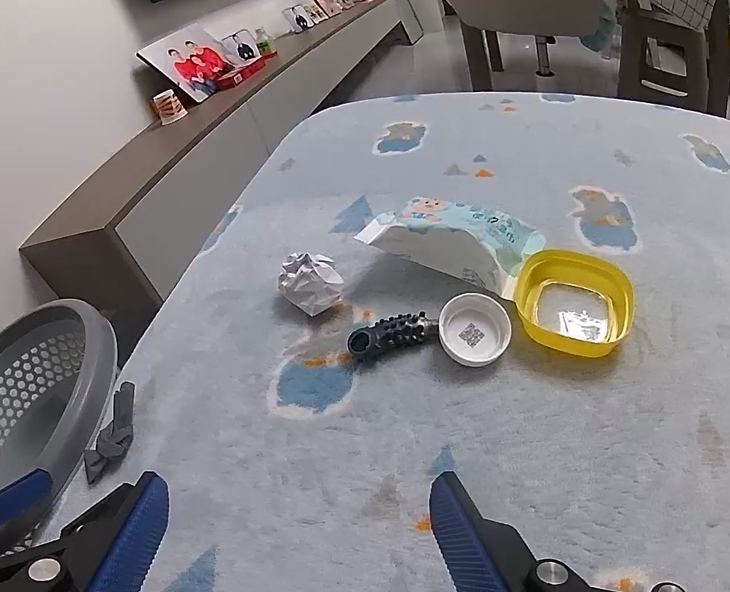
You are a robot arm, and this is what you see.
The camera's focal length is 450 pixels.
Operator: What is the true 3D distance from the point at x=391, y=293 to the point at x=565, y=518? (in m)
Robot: approx. 0.17 m
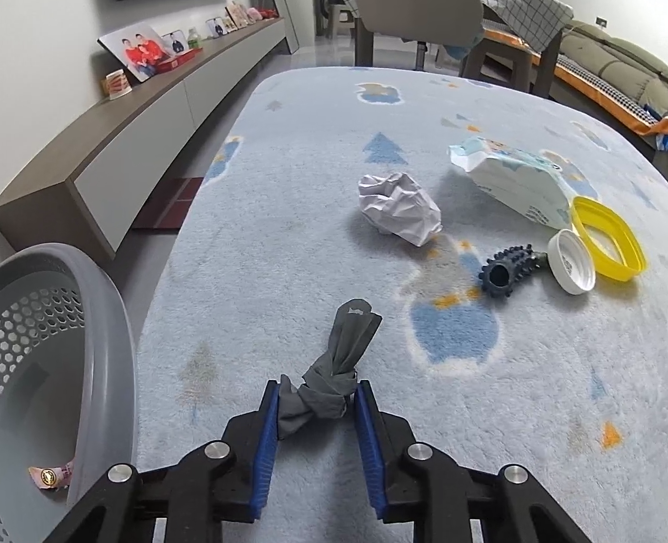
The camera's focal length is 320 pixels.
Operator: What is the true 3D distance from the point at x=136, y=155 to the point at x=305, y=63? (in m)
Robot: approx. 2.10 m
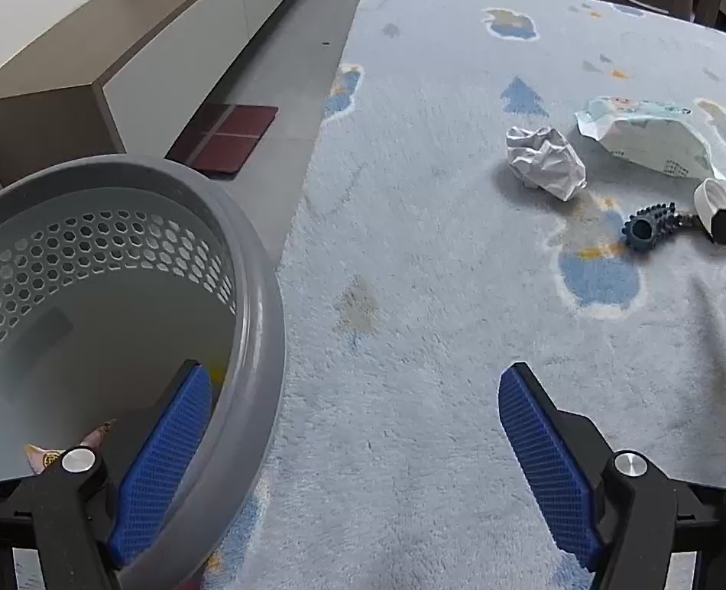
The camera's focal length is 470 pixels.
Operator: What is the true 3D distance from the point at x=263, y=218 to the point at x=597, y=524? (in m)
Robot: approx. 0.85 m
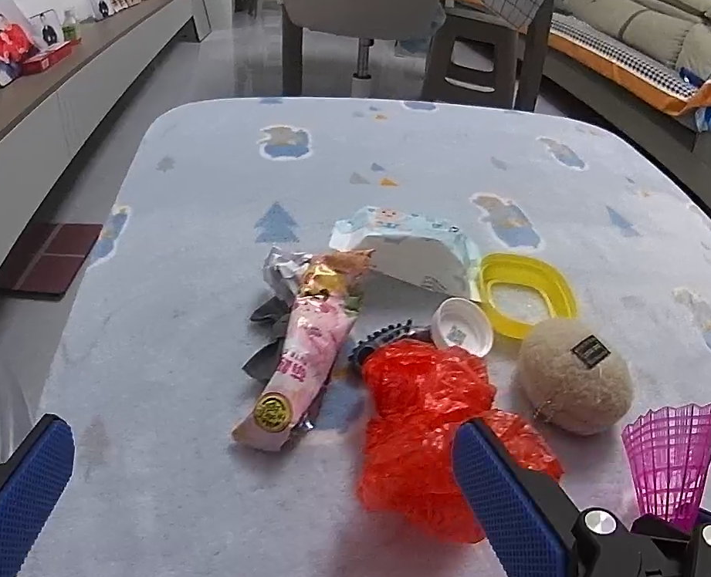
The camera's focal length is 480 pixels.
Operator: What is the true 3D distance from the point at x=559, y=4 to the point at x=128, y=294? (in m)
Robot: approx. 3.42 m
